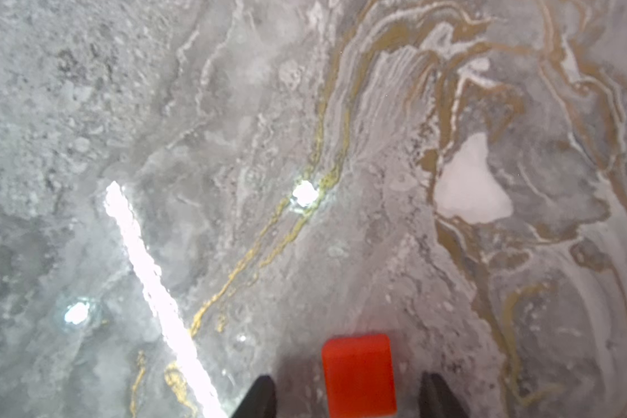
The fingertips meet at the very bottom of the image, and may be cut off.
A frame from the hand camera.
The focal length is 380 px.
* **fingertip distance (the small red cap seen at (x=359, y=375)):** 0.008 metres
